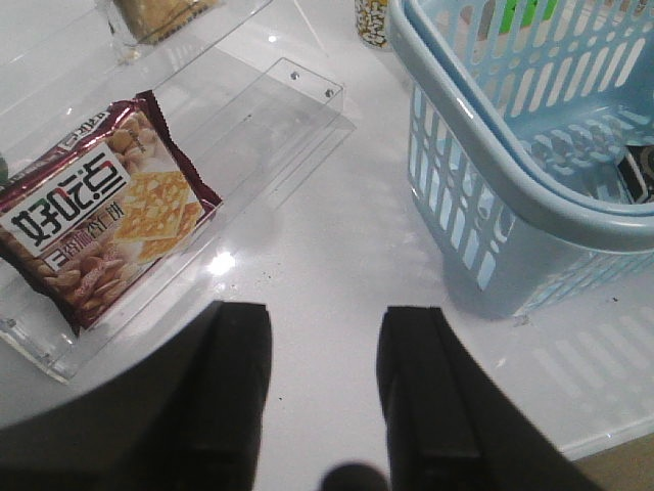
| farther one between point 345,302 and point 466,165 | point 345,302 |
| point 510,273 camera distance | 0.326 m |
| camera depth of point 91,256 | 0.351 m |
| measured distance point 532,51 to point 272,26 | 0.315 m |
